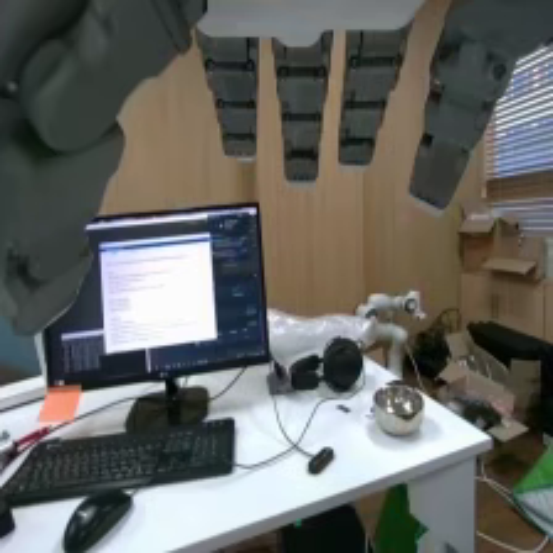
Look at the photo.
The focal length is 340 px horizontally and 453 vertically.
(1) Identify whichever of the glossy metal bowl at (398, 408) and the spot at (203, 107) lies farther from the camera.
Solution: The spot at (203, 107)
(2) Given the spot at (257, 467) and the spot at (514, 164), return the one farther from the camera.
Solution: The spot at (514, 164)
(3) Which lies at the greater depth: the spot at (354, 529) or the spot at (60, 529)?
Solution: The spot at (354, 529)
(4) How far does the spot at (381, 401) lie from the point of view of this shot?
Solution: 30.1 in
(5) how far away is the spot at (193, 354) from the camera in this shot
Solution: 34.1 in
